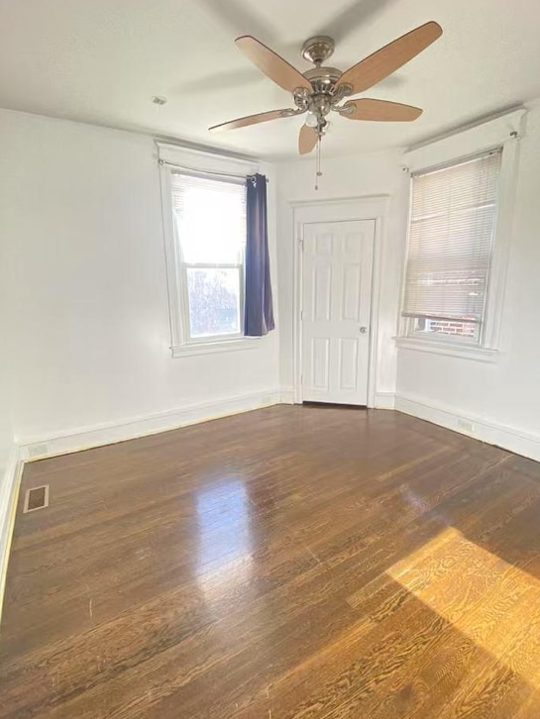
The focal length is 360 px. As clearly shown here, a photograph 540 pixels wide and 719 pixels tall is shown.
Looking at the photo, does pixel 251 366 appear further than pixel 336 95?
Yes

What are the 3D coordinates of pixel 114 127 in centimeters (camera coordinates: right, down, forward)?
(-125, -186, 282)

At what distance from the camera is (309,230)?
3.84 m

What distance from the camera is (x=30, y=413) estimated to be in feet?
9.25

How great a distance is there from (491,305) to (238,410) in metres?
2.57

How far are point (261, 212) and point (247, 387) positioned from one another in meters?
1.86

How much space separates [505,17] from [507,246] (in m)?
1.53

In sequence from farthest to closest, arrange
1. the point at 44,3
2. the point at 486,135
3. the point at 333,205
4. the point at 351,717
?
the point at 333,205
the point at 486,135
the point at 44,3
the point at 351,717

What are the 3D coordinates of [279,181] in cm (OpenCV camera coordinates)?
(10, -191, 382)

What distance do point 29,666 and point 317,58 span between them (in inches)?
120

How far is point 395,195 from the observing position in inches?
141

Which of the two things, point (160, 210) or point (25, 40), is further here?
point (160, 210)

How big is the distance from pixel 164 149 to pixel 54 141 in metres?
0.85

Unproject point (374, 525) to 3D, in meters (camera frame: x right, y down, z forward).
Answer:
(0.60, 0.96, 2.08)

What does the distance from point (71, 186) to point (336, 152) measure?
7.86 feet

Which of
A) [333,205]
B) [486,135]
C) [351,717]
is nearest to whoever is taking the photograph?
[351,717]

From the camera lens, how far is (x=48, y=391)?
2.86 metres

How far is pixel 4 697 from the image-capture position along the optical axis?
121 centimetres

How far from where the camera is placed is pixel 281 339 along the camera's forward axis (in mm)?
4123

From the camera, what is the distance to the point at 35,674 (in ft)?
4.22

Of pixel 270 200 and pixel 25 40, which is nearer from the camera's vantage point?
pixel 25 40

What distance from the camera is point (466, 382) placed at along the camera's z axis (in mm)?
3279

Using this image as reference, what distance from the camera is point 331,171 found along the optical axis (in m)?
3.64
